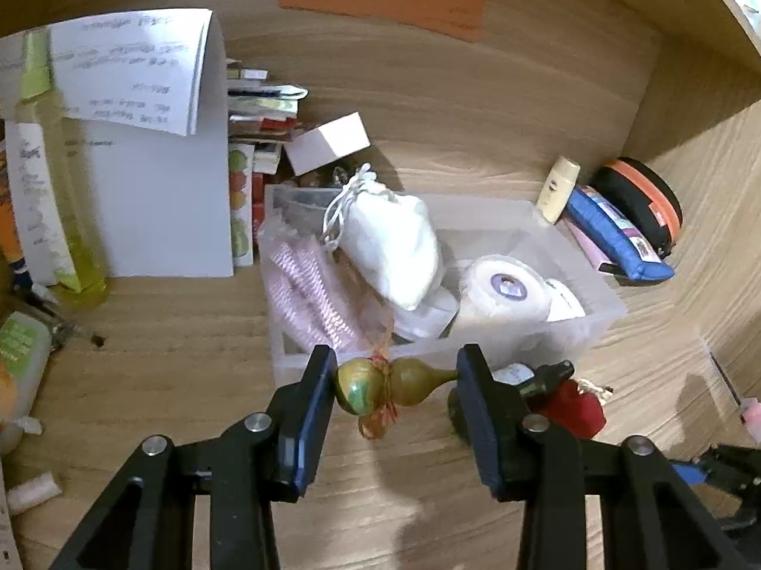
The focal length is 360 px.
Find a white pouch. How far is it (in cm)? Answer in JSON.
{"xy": [384, 230], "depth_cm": 21.2}
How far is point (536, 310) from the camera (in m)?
0.230
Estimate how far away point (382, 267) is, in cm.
20.5
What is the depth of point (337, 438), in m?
0.199
